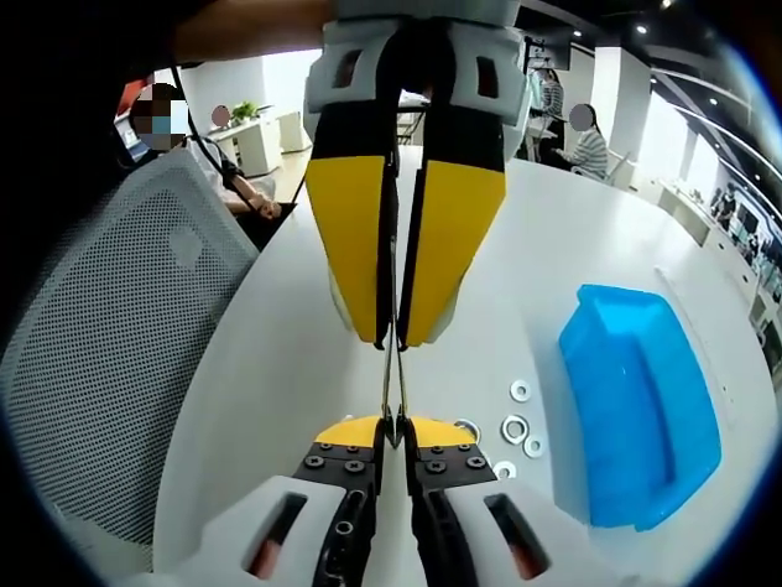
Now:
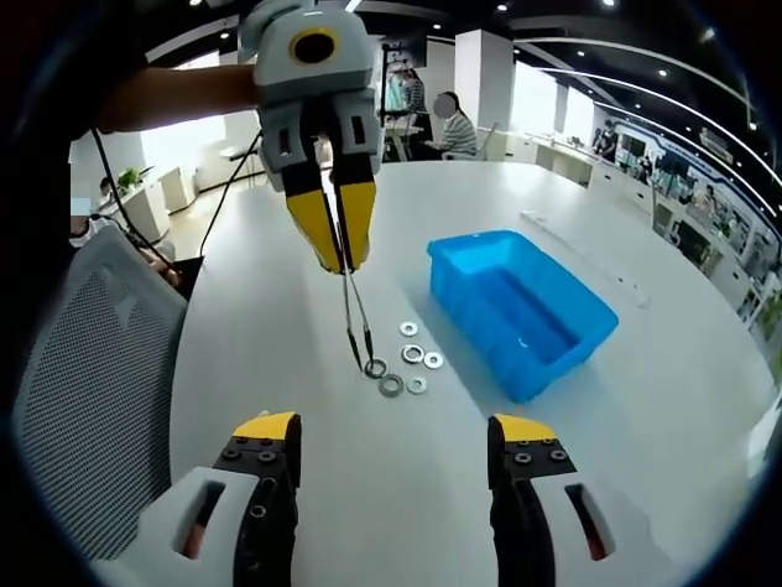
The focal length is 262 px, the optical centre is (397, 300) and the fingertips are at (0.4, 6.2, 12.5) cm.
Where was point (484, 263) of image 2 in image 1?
[624, 327]
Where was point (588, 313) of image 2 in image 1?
[700, 438]
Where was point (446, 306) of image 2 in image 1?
[572, 374]
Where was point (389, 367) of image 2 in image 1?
[480, 439]
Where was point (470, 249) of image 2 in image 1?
[619, 306]
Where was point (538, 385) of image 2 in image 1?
[624, 521]
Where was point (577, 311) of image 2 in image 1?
[691, 429]
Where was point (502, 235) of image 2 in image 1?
[653, 300]
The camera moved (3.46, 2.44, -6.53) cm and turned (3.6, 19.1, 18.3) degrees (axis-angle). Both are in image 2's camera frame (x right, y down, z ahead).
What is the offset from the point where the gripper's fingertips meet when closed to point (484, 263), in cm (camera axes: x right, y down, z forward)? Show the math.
Match in image 1: (624, 327)
Lens distortion: too large to triangulate
Estimated depth ≈ 28.9 cm
Right of the camera ≈ 10.1 cm
Down from the camera ≈ -4.3 cm
Offset = (right, down, depth) - fingertips = (10.1, -4.3, 28.9) - (0.4, 6.2, 12.5) = (9.7, -10.5, 16.4) cm
Between the fingers? no
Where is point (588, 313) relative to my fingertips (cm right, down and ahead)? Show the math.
Match in image 1: (700, 438)
Lens distortion: too large to triangulate
Estimated depth ≈ 20.2 cm
Right of the camera ≈ 18.3 cm
Down from the camera ≈ 1.3 cm
Offset = (right, down, depth) - fingertips = (18.3, 1.3, 20.2) - (0.4, 6.2, 12.5) = (17.9, -4.9, 7.7) cm
Between the fingers? no
